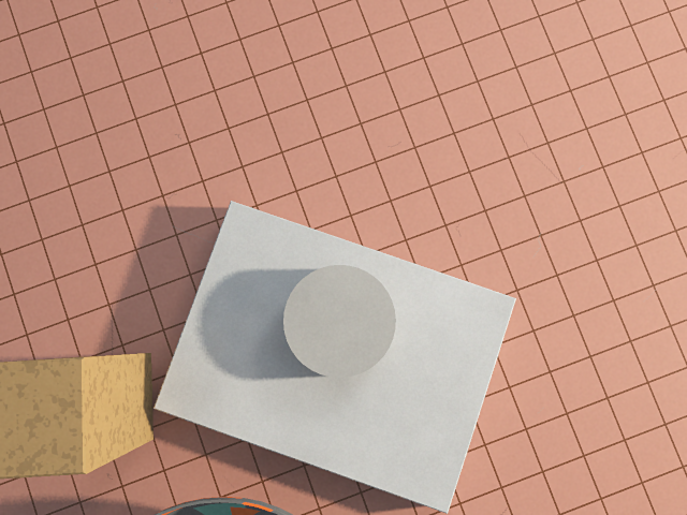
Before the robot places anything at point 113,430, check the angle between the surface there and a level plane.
90°.

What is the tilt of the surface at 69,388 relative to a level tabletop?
0°.

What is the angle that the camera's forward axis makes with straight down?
7°.

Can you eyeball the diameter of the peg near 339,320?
4.7 cm.

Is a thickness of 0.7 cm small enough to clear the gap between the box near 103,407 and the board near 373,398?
Nope.

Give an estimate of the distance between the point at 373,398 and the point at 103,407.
11.3 cm.

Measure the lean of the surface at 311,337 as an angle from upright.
90°.

